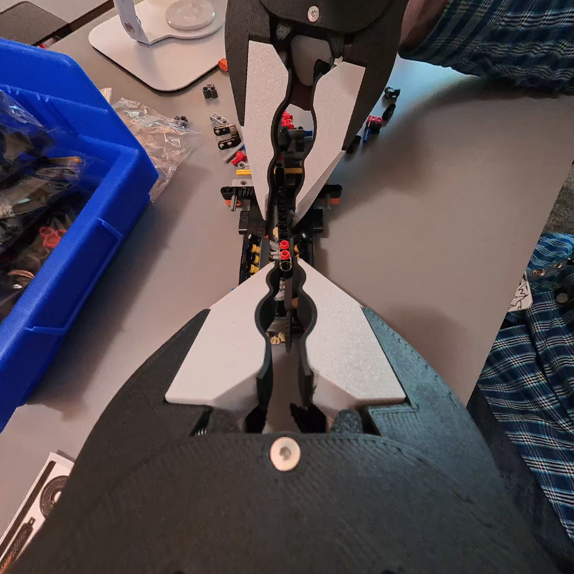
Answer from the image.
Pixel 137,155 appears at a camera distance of 178 mm.
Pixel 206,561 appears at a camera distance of 37 mm.
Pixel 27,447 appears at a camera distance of 163 mm.
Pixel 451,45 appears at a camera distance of 217 mm.
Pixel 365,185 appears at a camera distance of 234 mm.
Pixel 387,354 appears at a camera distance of 76 mm.
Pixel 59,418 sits 168 mm from the camera.
